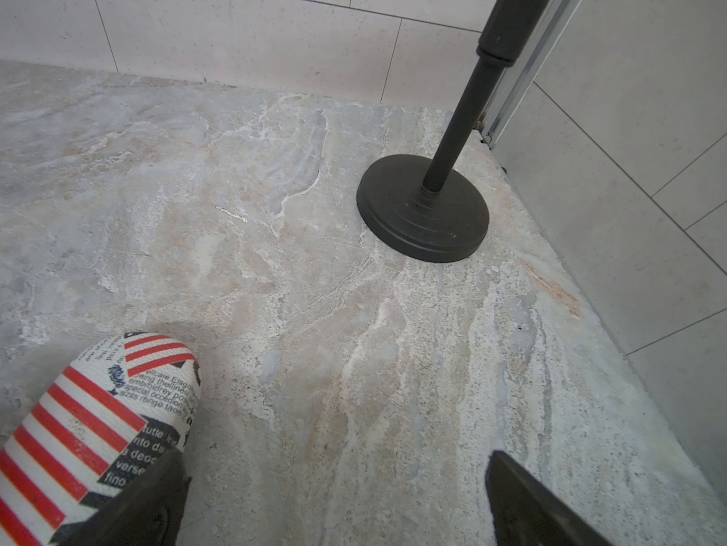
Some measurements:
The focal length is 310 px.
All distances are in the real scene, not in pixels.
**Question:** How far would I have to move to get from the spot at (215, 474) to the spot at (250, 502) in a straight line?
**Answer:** It's about 2.0 centimetres.

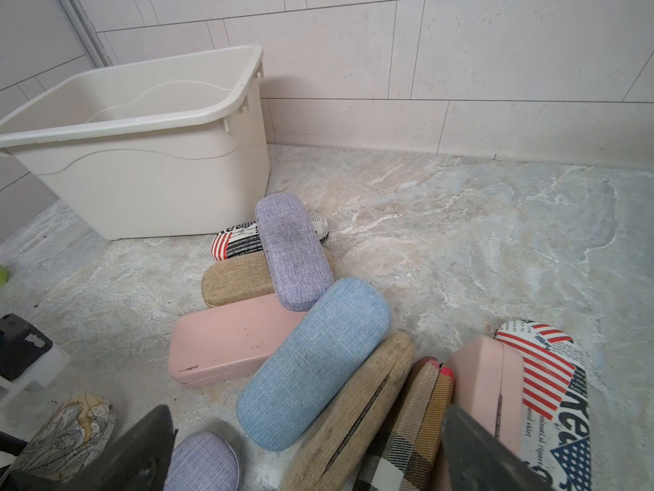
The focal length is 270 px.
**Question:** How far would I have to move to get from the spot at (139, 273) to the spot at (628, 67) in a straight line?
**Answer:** It's about 70.2 centimetres.

